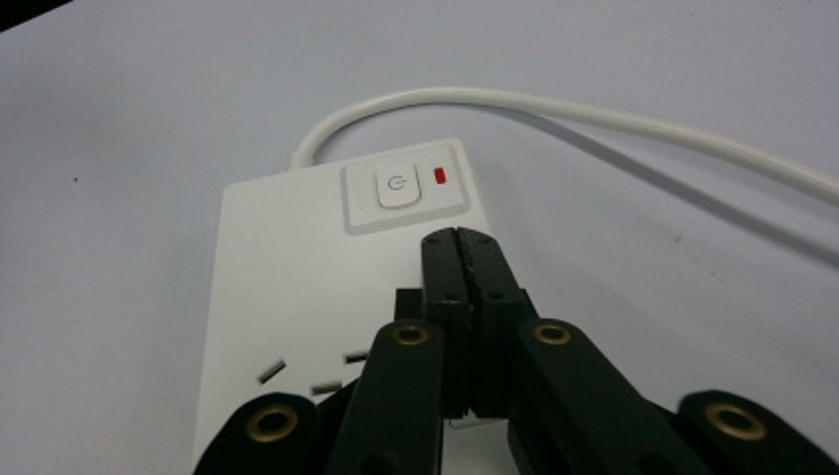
How much jaw opening does the white push switch @ (x=396, y=183) require?
(a) 2.3 centimeters (b) 1.2 centimeters
(b)
